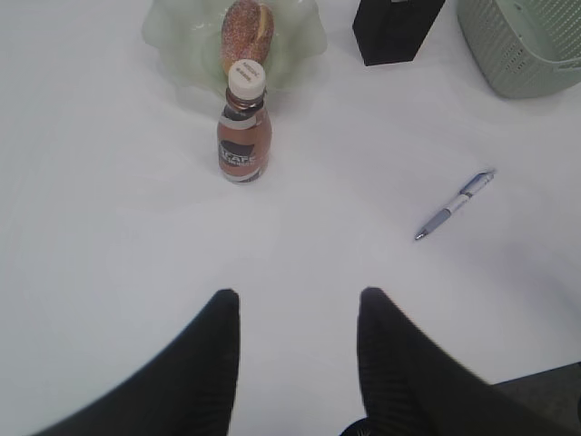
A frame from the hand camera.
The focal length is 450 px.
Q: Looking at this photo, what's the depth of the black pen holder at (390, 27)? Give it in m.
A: 0.551
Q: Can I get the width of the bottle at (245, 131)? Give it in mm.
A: 48
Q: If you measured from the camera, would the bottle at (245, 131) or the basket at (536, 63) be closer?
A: bottle
